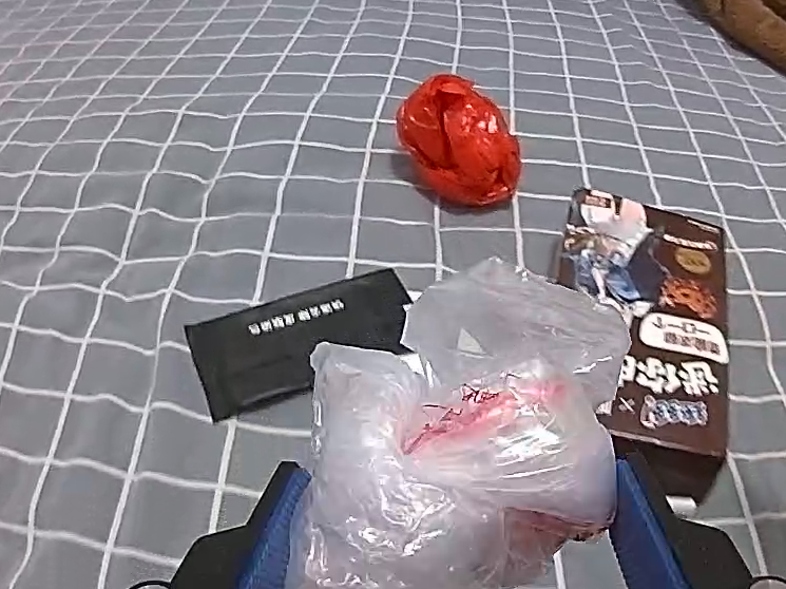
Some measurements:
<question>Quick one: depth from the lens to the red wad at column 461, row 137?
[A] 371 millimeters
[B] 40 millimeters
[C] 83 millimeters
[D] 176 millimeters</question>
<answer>A</answer>
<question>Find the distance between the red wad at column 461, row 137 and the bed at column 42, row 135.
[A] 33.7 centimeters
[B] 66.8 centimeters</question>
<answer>A</answer>
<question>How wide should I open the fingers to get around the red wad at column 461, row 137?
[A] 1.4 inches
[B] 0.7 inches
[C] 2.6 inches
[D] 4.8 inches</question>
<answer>C</answer>
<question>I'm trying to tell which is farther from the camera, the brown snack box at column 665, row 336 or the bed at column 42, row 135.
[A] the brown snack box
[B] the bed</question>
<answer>B</answer>
